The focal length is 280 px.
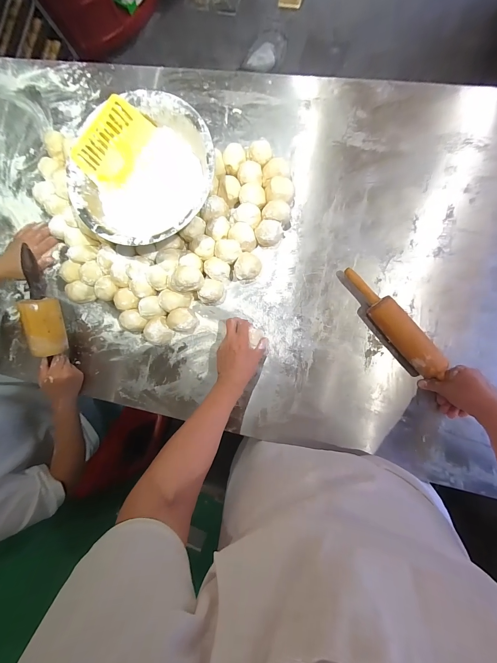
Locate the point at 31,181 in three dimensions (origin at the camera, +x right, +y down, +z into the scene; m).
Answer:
(-0.551, -0.380, 0.708)

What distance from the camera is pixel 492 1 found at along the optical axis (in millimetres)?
1319

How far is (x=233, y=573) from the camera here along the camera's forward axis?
0.754 ft

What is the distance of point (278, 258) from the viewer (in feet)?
2.00

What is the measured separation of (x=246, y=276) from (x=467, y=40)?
5.843 feet

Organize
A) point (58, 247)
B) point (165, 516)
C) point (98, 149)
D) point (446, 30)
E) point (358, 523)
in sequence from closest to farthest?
point (358, 523)
point (165, 516)
point (98, 149)
point (58, 247)
point (446, 30)

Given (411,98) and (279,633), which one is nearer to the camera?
(279,633)

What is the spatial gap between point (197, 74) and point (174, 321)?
0.58 metres

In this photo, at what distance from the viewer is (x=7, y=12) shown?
1.18 m

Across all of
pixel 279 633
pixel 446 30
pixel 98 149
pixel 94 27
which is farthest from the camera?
pixel 94 27

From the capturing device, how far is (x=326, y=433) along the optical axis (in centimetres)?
58.1

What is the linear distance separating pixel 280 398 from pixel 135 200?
53.1cm

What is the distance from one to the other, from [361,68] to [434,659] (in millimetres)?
1933

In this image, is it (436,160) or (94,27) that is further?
(94,27)

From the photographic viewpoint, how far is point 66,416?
644 mm

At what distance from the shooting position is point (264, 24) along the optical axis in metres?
1.45

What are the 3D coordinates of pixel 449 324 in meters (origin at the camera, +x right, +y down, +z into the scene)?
(0.408, -0.013, 0.565)

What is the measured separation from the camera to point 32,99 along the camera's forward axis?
70.7cm

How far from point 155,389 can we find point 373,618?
0.55 m

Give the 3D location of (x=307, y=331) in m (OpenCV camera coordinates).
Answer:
(0.125, 0.000, 0.594)

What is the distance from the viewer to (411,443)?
0.57 m

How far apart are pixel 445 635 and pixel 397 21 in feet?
6.87

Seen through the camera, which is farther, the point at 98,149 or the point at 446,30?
the point at 446,30
